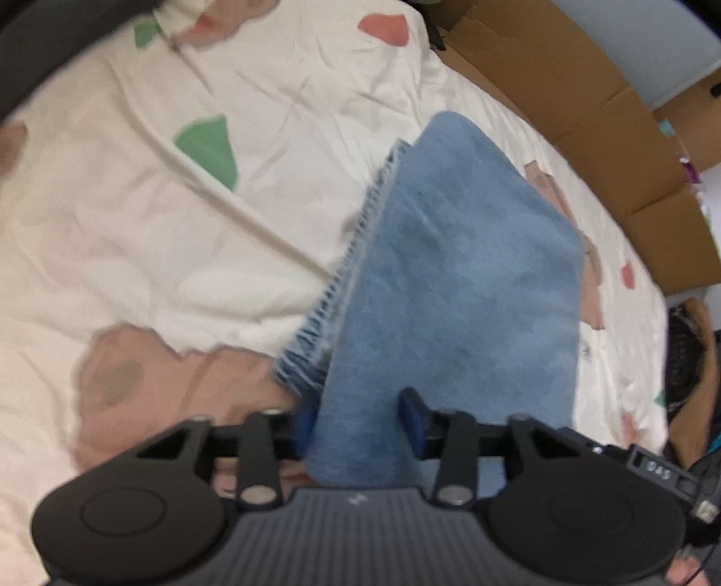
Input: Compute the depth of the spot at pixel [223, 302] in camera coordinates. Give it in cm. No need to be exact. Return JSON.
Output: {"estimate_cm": 20}
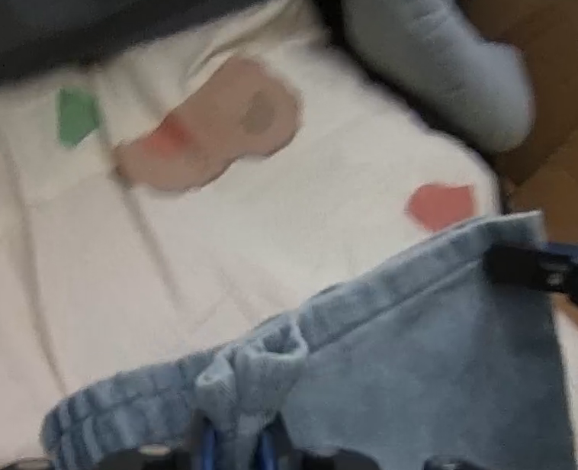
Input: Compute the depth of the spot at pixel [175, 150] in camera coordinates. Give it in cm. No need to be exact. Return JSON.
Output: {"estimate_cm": 35}
